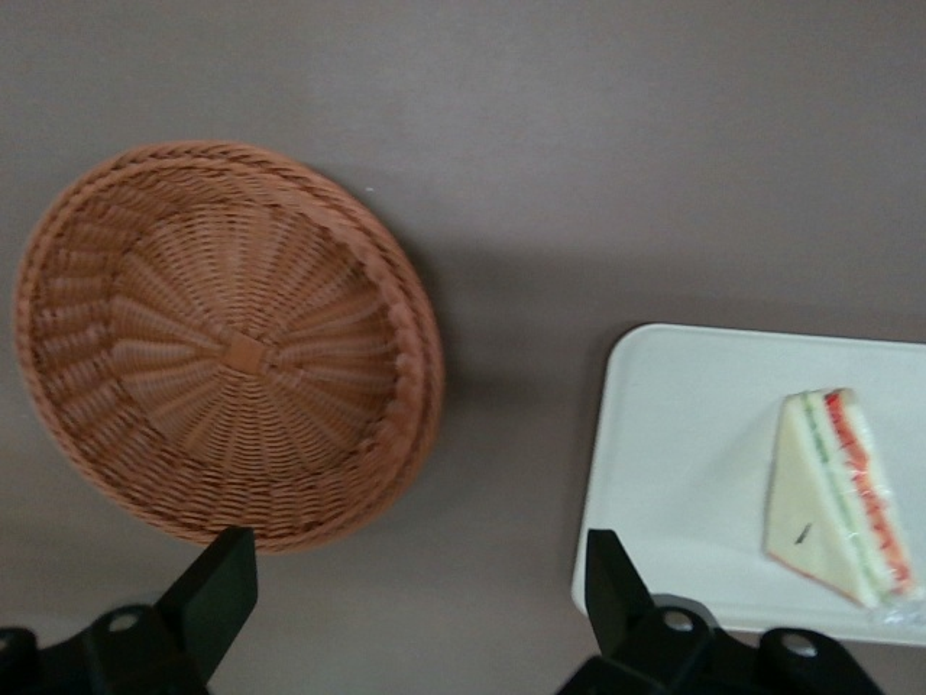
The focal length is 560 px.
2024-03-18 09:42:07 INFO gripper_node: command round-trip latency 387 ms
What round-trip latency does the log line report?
387 ms
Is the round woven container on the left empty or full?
Empty
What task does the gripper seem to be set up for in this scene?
Moving the sandwich to the basket
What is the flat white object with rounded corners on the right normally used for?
It is normally used for holding, serving or carrying food and other items.
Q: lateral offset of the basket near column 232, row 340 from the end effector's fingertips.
left by 6.3 inches
